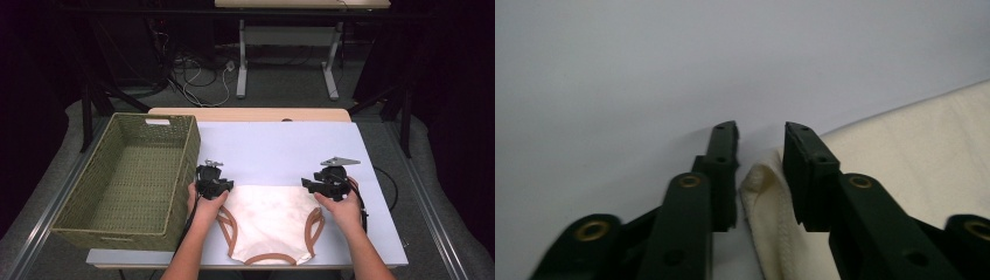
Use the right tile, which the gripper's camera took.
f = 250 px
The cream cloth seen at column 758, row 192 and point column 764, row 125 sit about 39 millimeters from each other.
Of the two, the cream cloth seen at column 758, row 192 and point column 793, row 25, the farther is point column 793, row 25.
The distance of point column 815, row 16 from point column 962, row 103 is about 105 millimeters.
